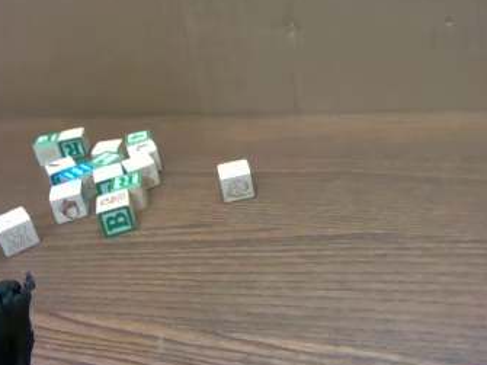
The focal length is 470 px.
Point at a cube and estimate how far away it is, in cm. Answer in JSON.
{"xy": [12, 224], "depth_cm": 43.2}
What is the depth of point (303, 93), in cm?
64.4
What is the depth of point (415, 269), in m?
0.35
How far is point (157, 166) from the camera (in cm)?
54.0
